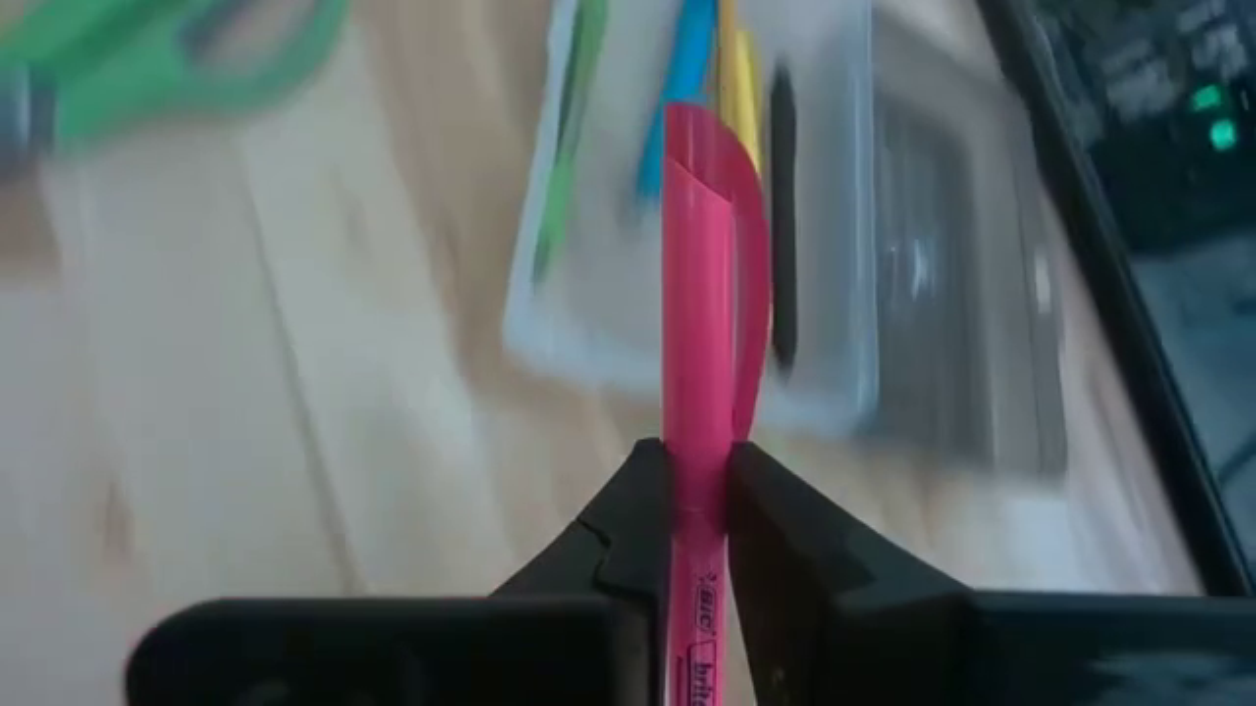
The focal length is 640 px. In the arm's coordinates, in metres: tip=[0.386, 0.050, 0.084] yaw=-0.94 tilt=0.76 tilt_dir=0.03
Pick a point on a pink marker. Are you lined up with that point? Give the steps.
Pink marker: at (697, 295)
Spot straight below the gripper: (509, 486)
Gap right in the image ≈ -0.010 m (measured parallel to the ground, though from here the point appears right of the landing spot)
Gap up in the image ≈ 0.023 m
Image right, in the arm's axes = (cos(yaw), sin(yaw)) = (cos(-0.94), sin(-0.94)) = (0.590, -0.808)
Image up, in the arm's axes = (-sin(yaw), cos(yaw)) = (0.808, 0.590)
Move = gap right × image right + gap up × image up = -0.010 × (0.590, -0.808) + 0.023 × (0.808, 0.590) = (0.013, 0.022) m
New position = tip + move = (0.386, 0.050) + (0.013, 0.022) = (0.399, 0.072) m
Length of the move = √(0.013² + 0.022²) = 0.026 m
Lined up (within 0.02 m)? 0.026 ≥ 0.02, so no
